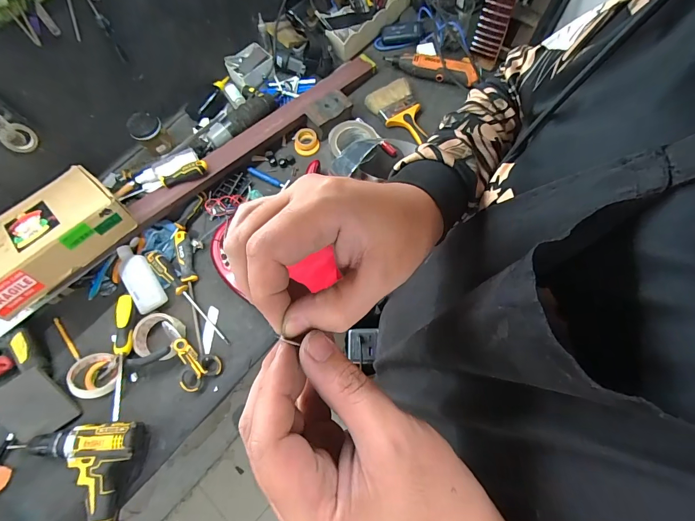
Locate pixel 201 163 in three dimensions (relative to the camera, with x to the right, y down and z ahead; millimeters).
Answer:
(-317, -210, 764)

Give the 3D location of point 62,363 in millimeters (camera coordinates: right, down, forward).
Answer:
(-577, 207, 713)

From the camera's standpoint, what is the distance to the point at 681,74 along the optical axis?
0.577 ft

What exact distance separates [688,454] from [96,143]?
40.55 inches

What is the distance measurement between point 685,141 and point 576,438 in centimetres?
15.0

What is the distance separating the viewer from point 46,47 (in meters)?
0.633

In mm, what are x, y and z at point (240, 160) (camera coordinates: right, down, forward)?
(-253, -236, 831)

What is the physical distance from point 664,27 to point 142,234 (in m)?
0.842

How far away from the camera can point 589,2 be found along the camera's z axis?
0.823 meters

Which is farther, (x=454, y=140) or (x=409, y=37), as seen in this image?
(x=409, y=37)

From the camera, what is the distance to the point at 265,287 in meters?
0.183

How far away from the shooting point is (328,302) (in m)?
0.191

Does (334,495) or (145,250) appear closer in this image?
(334,495)

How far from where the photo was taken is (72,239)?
629mm

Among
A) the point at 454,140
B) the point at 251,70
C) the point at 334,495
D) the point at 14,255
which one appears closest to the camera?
the point at 334,495

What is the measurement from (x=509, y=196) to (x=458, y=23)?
845 millimetres

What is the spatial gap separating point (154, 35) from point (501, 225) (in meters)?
0.852

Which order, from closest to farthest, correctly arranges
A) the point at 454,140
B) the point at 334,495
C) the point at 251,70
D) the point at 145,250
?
the point at 334,495 < the point at 454,140 < the point at 145,250 < the point at 251,70

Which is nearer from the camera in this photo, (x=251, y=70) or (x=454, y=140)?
(x=454, y=140)

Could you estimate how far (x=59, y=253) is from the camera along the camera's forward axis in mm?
623

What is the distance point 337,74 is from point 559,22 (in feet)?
1.806

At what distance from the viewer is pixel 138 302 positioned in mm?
727

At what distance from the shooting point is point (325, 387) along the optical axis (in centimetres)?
18.0
